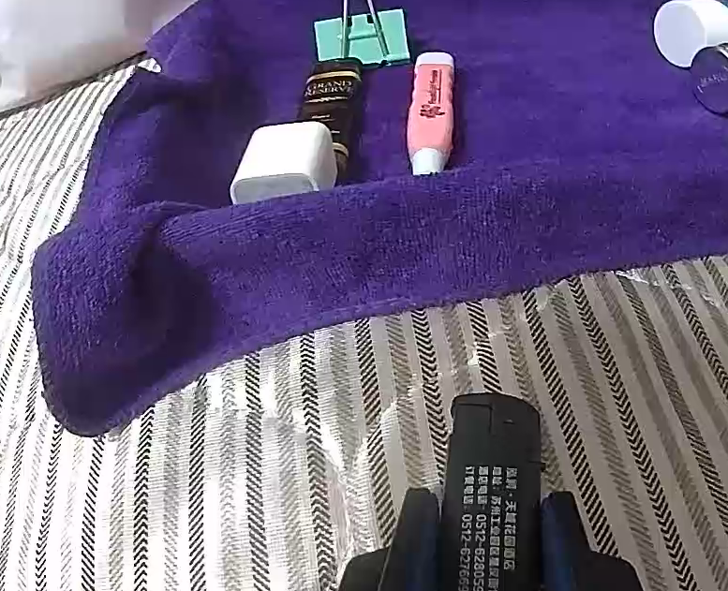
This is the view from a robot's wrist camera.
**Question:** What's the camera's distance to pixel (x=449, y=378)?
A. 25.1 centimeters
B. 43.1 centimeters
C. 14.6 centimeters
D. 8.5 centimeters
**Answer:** C. 14.6 centimeters

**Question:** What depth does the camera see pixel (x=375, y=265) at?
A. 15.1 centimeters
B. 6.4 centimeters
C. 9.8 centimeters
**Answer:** A. 15.1 centimeters

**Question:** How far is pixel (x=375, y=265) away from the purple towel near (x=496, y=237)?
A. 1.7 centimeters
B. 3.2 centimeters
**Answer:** B. 3.2 centimeters

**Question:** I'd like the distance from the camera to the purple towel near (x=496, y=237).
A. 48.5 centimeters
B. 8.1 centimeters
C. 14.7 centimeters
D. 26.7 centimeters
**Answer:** C. 14.7 centimeters

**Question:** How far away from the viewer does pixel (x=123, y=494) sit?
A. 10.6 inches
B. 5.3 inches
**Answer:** B. 5.3 inches

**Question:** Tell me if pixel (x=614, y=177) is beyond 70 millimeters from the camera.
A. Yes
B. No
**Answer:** A. Yes

